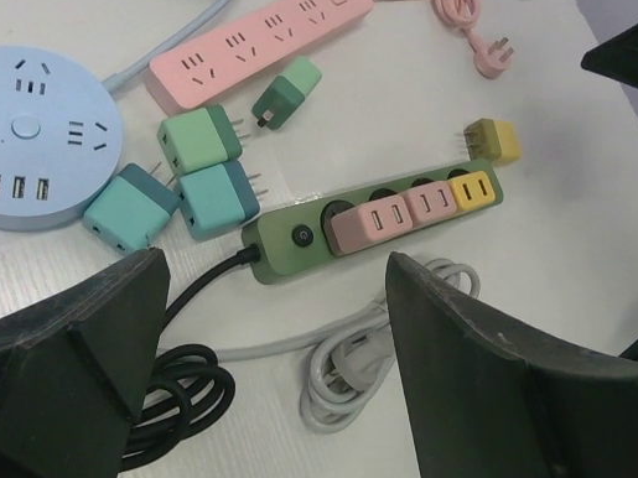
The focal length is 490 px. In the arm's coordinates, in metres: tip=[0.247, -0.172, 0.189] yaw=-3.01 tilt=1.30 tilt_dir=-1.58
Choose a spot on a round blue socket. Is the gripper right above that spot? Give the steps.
Round blue socket: pixel (16, 129)
Spot straight below the gripper: (158, 325)
Offset right in the picture ~ -0.097 m
Offset up in the picture ~ 0.099 m
Picture right, in the arm's axes = (cos(yaw), sin(yaw)) = (cos(-3.01), sin(-3.01)) = (-0.991, -0.131)
Picture up, in the arm's axes = (-sin(yaw), cos(yaw)) = (0.131, -0.991)
Move = offset right * picture right + offset up * picture up = -0.097 * (-0.991, -0.131) + 0.099 * (0.131, -0.991) = (0.109, -0.085) m
Goal = tip + move = (0.247, -0.172) + (0.109, -0.085) = (0.356, -0.257) m
Length of the move = sqrt(0.109**2 + (-0.085)**2) = 0.138 m
Lined up (within 0.02 m)? 0.138 >= 0.02, so no
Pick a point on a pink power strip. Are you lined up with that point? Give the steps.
Pink power strip: pixel (214, 61)
Spot straight below the gripper: (158, 325)
Offset right in the picture ~ 0.015 m
Offset up in the picture ~ 0.184 m
Picture right, in the arm's axes = (cos(yaw), sin(yaw)) = (cos(-3.01), sin(-3.01)) = (-0.991, -0.131)
Picture up, in the arm's axes = (-sin(yaw), cos(yaw)) = (0.131, -0.991)
Move = offset right * picture right + offset up * picture up = 0.015 * (-0.991, -0.131) + 0.184 * (0.131, -0.991) = (0.009, -0.184) m
Goal = tip + move = (0.247, -0.172) + (0.009, -0.184) = (0.256, -0.356) m
Length of the move = sqrt(0.009**2 + (-0.184)**2) = 0.184 m
Lined up (within 0.02 m)? 0.184 >= 0.02, so no
